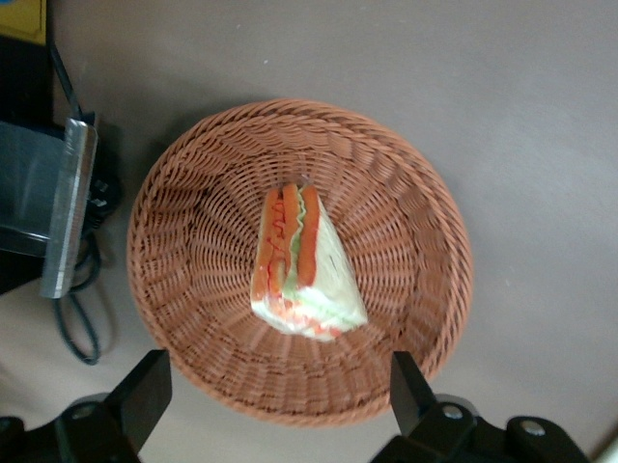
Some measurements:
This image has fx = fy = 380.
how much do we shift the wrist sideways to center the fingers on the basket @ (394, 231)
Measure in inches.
Relative to the jaws, the side-to-side position of the basket @ (394, 231) is 3.4 inches right.
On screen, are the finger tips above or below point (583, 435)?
The finger tips appear above point (583, 435) in the 2D image.
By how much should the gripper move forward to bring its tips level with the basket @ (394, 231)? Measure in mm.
In the pointing direction, the distance still to close between the jaws and the basket @ (394, 231) is 174 millimetres.
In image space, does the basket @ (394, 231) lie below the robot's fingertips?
No.
